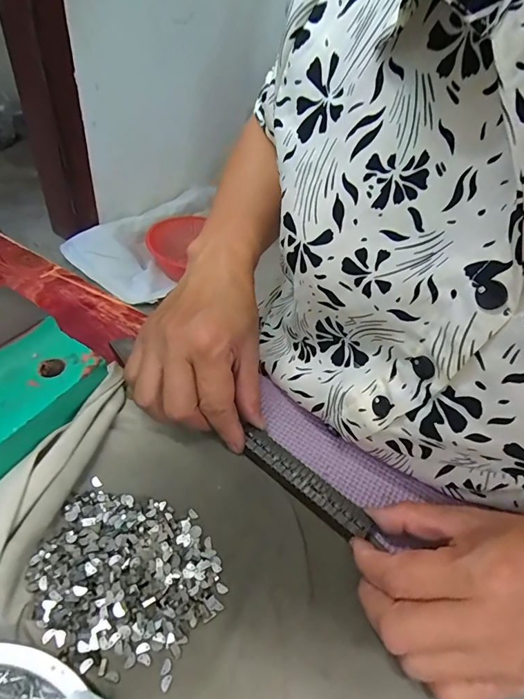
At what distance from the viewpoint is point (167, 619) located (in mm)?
203

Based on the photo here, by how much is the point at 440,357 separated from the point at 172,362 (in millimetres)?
142

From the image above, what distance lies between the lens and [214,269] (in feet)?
0.903

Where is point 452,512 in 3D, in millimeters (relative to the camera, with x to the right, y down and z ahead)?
(107, 91, 231)

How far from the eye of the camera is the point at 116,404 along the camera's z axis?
26.4cm

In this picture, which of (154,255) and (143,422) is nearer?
(143,422)

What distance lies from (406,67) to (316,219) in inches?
3.15

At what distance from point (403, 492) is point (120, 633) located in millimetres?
186

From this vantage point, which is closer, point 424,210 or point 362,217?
point 424,210

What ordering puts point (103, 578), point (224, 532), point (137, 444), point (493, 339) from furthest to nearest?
point (137, 444) > point (224, 532) > point (103, 578) > point (493, 339)

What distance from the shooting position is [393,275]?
0.202 metres

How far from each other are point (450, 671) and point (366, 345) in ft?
0.528

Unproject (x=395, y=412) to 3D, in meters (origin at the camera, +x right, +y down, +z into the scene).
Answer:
(0.074, 0.035, 0.227)

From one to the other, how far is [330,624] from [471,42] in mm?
275

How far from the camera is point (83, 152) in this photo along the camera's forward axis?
164.8 centimetres

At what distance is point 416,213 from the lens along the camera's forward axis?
0.636ft

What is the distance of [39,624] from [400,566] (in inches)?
6.88

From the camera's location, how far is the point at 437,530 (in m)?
0.225

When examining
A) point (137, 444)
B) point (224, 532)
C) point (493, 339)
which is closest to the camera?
point (493, 339)

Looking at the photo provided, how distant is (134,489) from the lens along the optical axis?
0.246 m

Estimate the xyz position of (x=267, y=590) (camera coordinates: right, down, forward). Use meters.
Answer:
(0.003, 0.129, 0.218)

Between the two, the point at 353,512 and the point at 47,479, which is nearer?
the point at 47,479

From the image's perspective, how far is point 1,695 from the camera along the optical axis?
0.175 m
